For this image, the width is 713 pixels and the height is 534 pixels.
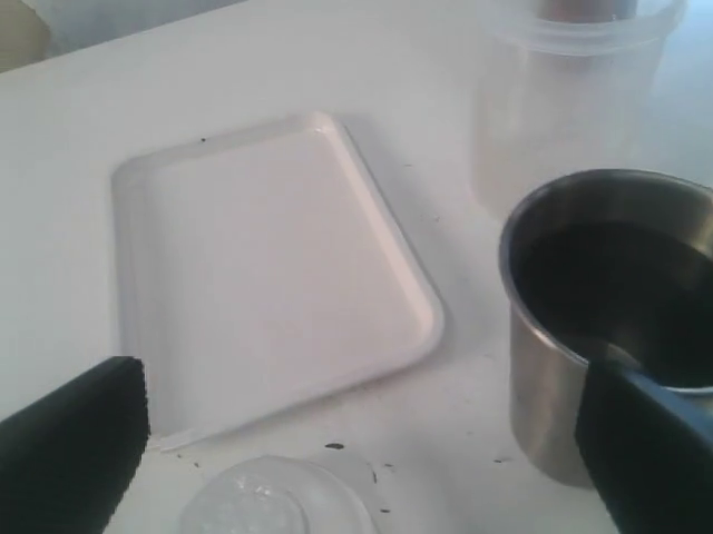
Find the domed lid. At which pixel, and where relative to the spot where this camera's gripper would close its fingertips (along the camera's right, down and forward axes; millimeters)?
[272,507], offset (-34, 72, 97)

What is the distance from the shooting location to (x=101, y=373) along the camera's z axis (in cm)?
10.4

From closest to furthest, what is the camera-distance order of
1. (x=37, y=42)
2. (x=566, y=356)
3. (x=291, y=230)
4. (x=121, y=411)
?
(x=121, y=411)
(x=566, y=356)
(x=291, y=230)
(x=37, y=42)

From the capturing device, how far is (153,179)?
0.401 m

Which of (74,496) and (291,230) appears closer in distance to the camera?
(74,496)

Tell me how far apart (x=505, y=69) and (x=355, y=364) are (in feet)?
0.552

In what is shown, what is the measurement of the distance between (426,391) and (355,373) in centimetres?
3.7

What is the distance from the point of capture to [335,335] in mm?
303

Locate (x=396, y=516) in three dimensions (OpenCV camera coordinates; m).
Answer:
(0.018, 0.121, 0.243)

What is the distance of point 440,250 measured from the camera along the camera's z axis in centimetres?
33.9

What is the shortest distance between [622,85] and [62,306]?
0.330 meters

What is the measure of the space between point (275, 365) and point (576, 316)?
153 millimetres

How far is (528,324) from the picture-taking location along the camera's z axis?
0.549ft

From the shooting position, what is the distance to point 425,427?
0.267 meters

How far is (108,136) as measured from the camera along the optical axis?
44.5cm

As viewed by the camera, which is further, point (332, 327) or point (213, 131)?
point (213, 131)

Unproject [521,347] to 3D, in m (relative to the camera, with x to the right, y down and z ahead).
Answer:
(0.056, 0.036, 0.187)

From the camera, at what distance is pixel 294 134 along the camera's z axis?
42.2 cm
